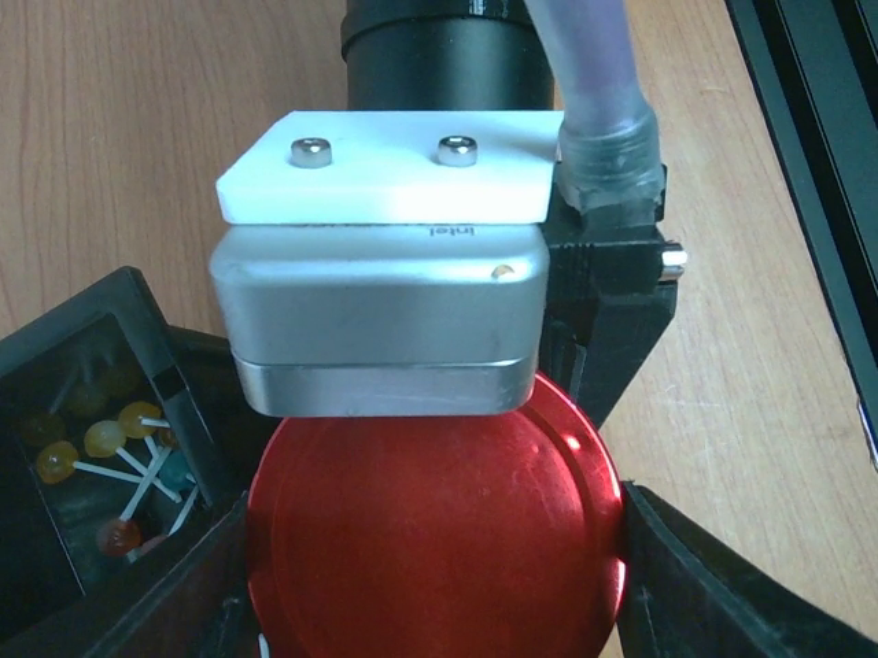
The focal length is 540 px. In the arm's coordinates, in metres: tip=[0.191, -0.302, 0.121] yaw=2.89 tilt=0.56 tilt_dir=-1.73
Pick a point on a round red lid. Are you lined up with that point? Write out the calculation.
Round red lid: at (441, 538)
Spot straight below the gripper: (437, 524)
Gap right in the image ~ 0.001 m
Gap up in the image ~ -0.001 m
Image right, in the arm's axes = (cos(yaw), sin(yaw)) = (cos(2.89), sin(2.89)) = (-0.969, 0.249)
Image up, in the arm's axes = (-sin(yaw), cos(yaw)) = (-0.249, -0.969)
Move = gap right * image right + gap up * image up = 0.001 * (-0.969, 0.249) + (-0.001) * (-0.249, -0.969) = (-0.001, 0.001) m
New position = tip + move = (0.191, -0.302) + (-0.001, 0.001) = (0.190, -0.301) m
Length of the move = sqrt((-0.001)**2 + 0.001**2) = 0.001 m
Lined up (within 0.02 m)? 0.001 < 0.02, so yes
